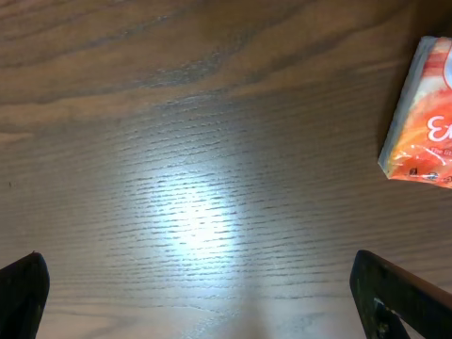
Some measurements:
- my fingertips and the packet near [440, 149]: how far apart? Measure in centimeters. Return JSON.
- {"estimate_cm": 13.6}
